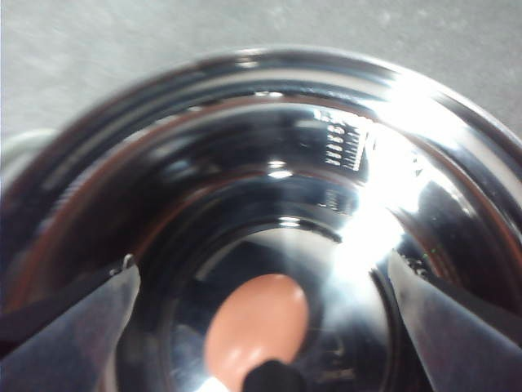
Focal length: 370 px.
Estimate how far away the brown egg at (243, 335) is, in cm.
17.7
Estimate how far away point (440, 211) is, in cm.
16.8
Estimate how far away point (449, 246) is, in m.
0.17
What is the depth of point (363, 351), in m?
0.20
